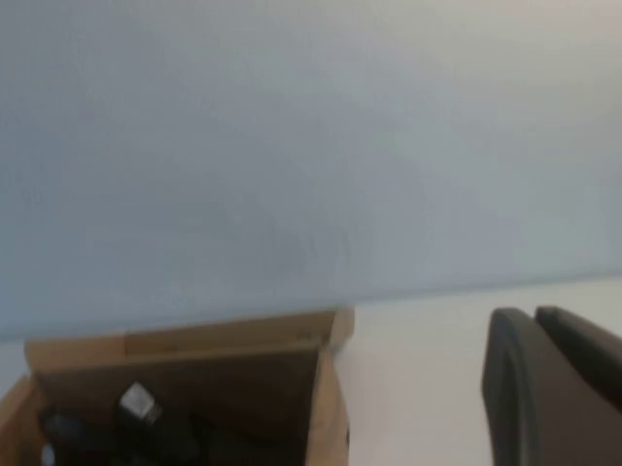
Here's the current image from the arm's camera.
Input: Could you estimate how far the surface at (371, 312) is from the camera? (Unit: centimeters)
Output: 83.5 cm
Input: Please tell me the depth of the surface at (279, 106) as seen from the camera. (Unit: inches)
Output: 29.4 in
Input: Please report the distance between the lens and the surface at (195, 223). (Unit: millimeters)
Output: 833 mm
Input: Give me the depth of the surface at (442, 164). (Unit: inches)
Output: 30.4 in
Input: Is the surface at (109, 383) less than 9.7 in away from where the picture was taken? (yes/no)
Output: No
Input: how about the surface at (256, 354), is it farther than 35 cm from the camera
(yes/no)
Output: Yes
